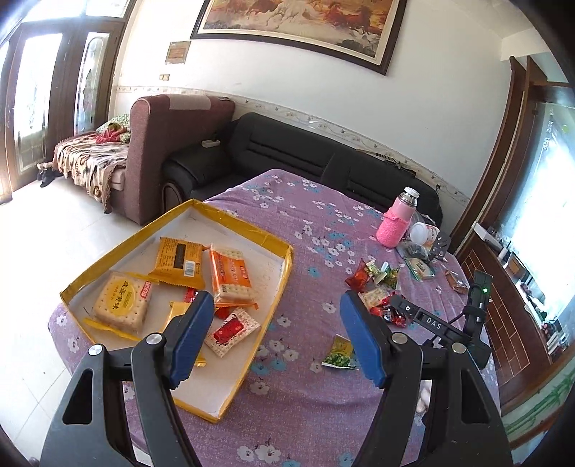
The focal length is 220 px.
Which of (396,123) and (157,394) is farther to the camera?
(396,123)

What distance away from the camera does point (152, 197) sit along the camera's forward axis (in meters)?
1.39

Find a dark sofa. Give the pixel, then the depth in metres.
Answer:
(288, 151), 1.612 metres

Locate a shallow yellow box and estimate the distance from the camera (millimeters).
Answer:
(284,272), 362 millimeters

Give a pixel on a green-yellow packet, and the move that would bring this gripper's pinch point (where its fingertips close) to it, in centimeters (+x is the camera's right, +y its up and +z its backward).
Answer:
[339, 354], offset (9.2, -13.7, -14.9)

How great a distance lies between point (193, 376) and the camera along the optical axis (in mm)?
201

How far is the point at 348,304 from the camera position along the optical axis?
4.02 inches

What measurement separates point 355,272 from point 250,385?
0.30 metres

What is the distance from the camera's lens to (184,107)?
3.870ft

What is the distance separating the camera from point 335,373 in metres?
0.26

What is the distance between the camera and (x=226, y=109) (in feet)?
5.37

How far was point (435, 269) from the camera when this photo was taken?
0.59m

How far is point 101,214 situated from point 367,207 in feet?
6.05

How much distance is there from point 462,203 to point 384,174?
91.6 centimetres

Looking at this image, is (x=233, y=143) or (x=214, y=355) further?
(x=233, y=143)

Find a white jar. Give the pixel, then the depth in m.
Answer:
[424, 232], 0.657 m

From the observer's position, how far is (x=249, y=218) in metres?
0.50

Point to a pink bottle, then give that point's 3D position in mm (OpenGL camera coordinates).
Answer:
(395, 222), at (343, 37, -575)

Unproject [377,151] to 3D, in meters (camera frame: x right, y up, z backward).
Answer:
(0.846, 0.706, -1.629)

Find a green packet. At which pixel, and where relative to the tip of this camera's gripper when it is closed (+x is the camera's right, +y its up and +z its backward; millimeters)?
(420, 267), offset (427, -59, -421)

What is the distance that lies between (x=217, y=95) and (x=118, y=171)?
3.893 ft

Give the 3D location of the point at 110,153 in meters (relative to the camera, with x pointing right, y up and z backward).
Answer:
(-1.420, 0.701, -1.406)

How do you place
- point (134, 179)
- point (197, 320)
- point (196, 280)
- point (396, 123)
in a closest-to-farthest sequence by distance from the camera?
1. point (197, 320)
2. point (196, 280)
3. point (134, 179)
4. point (396, 123)
